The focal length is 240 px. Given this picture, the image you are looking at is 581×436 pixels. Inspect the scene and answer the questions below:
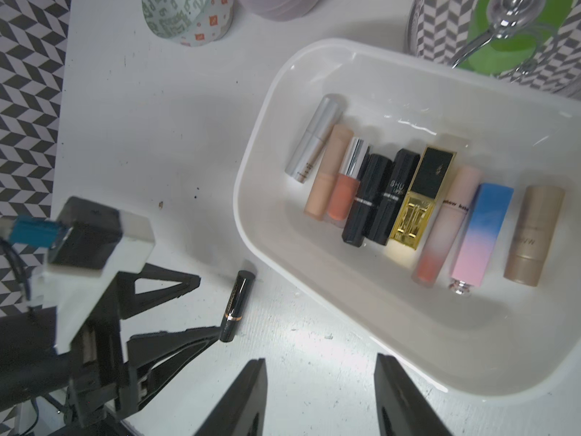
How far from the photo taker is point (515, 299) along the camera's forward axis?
0.562 feet

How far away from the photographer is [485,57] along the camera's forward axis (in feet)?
0.588

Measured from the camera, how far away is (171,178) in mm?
348

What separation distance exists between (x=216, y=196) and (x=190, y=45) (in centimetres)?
16.4

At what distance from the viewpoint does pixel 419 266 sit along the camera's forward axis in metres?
0.192

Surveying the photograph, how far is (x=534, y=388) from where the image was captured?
122 mm

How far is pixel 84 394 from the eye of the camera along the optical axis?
170 millimetres

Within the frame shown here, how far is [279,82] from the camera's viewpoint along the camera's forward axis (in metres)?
0.204

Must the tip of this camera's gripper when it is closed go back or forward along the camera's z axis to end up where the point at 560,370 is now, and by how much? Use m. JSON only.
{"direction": "forward", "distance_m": 0.025}

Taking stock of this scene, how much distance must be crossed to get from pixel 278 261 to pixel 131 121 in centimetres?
34.9

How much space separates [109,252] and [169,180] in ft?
0.681

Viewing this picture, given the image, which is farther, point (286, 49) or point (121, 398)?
point (286, 49)

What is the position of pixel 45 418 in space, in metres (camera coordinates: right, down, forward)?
(-0.461, 0.352, 0.473)

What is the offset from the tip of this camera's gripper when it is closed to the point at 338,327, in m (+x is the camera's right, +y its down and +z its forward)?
(0.037, 0.046, 0.142)

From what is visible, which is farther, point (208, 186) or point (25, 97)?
point (25, 97)

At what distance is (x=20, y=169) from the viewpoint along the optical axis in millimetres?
496

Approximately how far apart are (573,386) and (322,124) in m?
0.267

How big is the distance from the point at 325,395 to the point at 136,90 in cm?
46.7

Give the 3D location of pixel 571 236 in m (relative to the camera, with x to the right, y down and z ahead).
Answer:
(0.196, 0.012, 0.157)

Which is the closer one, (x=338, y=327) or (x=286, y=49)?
(x=338, y=327)

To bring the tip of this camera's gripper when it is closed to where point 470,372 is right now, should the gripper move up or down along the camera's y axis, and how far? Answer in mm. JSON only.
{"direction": "down", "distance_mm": 42}

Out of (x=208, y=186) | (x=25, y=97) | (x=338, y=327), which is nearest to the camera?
(x=338, y=327)

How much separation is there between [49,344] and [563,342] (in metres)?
0.323

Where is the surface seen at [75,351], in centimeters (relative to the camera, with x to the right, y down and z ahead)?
(-15.0, 8.7, 17.6)

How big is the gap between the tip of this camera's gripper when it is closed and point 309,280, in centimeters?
10.2

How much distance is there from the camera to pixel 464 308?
0.186 m

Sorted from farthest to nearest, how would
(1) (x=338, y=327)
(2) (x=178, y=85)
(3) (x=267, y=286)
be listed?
(2) (x=178, y=85)
(3) (x=267, y=286)
(1) (x=338, y=327)
